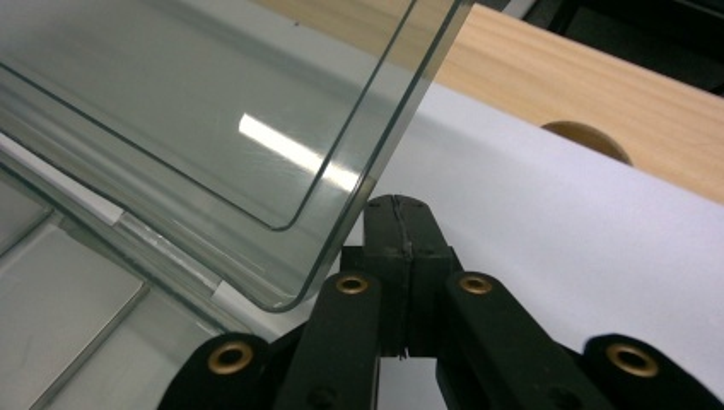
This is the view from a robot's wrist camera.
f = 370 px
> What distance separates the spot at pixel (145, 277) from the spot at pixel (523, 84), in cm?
~19.6cm
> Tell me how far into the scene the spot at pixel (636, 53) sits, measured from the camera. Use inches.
About 46.2in from the camera.
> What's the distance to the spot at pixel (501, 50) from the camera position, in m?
It's roughly 0.210m from the lens.
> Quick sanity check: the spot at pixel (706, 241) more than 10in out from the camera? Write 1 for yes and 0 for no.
0
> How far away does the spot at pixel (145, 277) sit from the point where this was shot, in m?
Close to 0.117m.
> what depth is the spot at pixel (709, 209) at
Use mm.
132mm, roughly.
